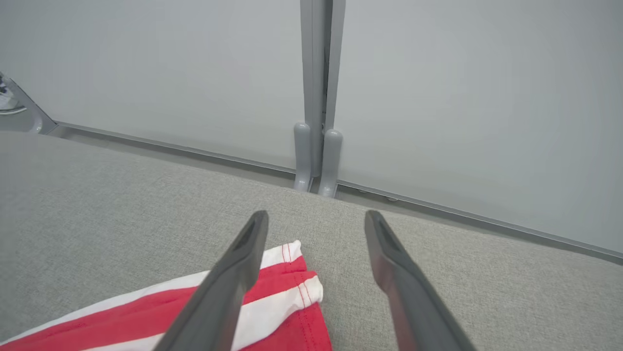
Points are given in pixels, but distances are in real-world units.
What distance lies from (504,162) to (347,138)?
0.303 metres

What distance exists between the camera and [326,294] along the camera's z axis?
19.7cm

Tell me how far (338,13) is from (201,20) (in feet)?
0.780

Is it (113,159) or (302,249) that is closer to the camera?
(302,249)

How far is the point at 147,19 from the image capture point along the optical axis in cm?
42.5

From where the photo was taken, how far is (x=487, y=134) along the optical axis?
1.363 feet

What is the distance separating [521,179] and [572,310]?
353mm

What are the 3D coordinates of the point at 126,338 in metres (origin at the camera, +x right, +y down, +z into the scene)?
(-0.126, 0.097, 0.159)

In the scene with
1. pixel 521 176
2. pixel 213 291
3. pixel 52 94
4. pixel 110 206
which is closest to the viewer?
pixel 213 291

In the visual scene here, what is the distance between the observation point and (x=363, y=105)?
44.4 cm

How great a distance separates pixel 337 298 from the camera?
0.197m

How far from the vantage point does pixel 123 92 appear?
1.961 feet

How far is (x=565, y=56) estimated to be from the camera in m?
0.296

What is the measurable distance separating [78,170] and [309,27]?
37.5 centimetres

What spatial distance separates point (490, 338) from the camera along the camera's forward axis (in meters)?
0.183

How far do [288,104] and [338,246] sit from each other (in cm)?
35.9

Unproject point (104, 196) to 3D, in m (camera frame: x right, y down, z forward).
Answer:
(-0.227, 0.001, 0.259)

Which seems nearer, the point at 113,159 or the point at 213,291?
the point at 213,291

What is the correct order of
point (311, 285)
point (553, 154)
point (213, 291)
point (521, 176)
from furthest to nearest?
1. point (521, 176)
2. point (553, 154)
3. point (311, 285)
4. point (213, 291)

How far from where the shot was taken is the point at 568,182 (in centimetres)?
43.5

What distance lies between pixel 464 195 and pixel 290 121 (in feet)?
1.399

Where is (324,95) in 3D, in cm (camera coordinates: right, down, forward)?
(2.7, -19.6, 47.0)
